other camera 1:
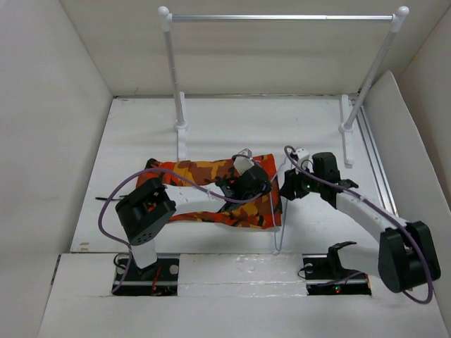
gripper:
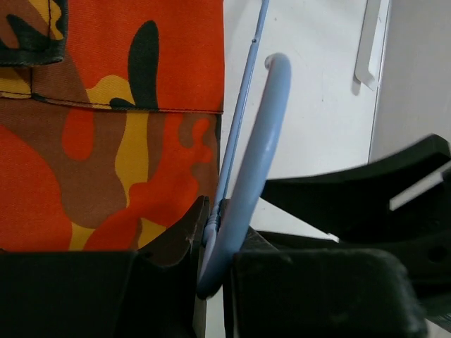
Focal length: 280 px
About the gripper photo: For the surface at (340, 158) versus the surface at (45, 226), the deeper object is the surface at (340, 158).
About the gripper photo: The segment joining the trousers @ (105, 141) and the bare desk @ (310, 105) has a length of 0.255 m.
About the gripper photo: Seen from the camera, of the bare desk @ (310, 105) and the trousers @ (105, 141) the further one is the bare desk.
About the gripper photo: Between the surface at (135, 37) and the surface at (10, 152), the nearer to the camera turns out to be the surface at (10, 152).
